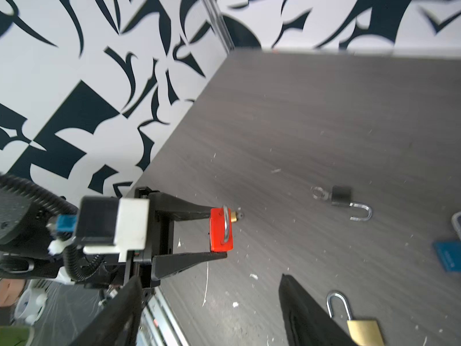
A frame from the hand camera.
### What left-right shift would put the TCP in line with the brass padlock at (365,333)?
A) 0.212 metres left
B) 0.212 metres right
B)

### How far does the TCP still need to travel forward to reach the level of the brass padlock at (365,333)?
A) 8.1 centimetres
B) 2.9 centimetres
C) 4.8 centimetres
A)

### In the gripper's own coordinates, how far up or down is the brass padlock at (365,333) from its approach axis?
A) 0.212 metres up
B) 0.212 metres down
B)

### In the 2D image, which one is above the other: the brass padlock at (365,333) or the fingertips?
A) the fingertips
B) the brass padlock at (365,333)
A)

